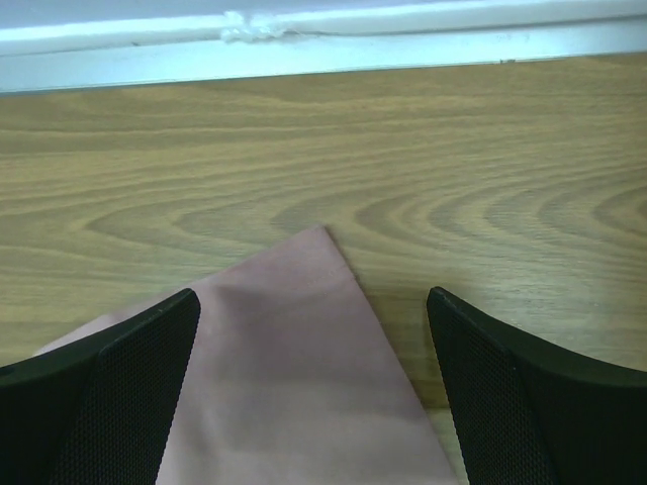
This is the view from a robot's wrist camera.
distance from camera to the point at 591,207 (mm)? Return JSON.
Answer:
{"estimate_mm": 152}
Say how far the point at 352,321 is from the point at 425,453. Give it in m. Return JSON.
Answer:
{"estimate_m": 0.058}
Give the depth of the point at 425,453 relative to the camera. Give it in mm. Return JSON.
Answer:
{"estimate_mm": 154}
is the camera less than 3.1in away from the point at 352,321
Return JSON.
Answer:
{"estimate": false}
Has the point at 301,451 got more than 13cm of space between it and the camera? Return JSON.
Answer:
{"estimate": true}
